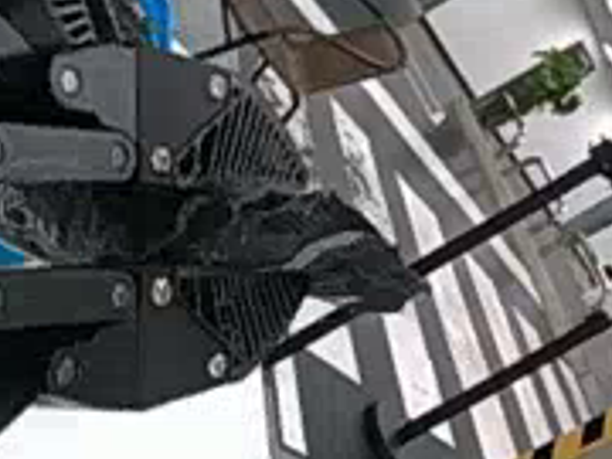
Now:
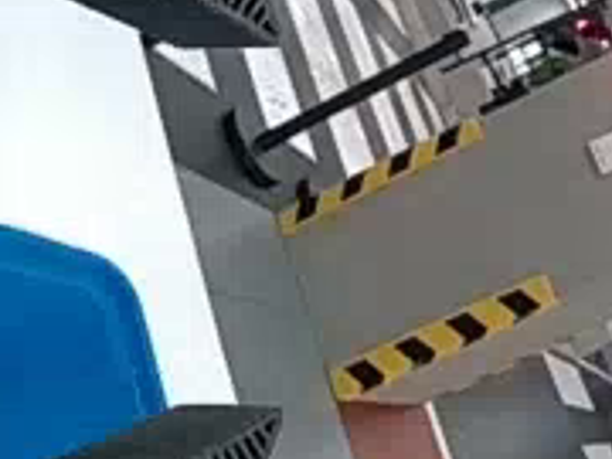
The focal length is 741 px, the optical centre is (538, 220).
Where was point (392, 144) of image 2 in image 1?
[534, 431]
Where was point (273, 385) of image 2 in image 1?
out of view
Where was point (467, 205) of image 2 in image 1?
out of view
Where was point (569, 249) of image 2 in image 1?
out of view
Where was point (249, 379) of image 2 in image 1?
out of view
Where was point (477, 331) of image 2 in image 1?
out of view
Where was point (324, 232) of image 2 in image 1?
out of view
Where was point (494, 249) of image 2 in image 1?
out of view
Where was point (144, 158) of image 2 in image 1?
out of view
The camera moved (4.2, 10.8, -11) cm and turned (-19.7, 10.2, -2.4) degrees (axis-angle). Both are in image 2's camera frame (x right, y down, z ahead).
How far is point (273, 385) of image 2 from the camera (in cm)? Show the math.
In image 1: out of view, so can't triangulate
Estimated depth ≈ 209.1 cm
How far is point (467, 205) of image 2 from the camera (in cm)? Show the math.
In image 1: out of view, so can't triangulate
Estimated depth ≈ 249.8 cm
